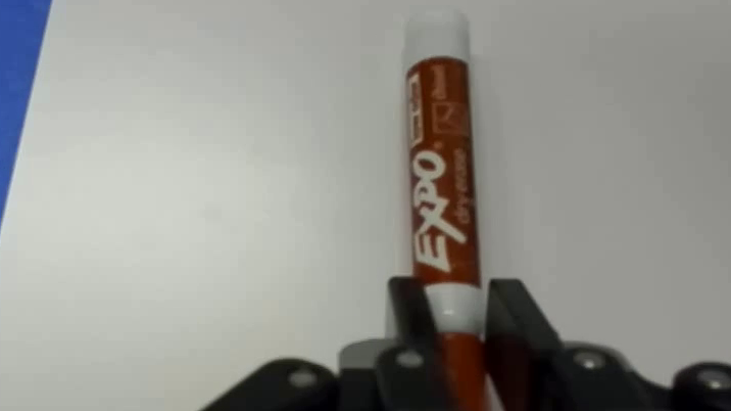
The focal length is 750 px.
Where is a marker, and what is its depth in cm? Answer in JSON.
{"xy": [436, 49], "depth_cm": 19.9}
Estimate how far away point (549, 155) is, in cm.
21.5
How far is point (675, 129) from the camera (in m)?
0.219
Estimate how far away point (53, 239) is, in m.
0.200
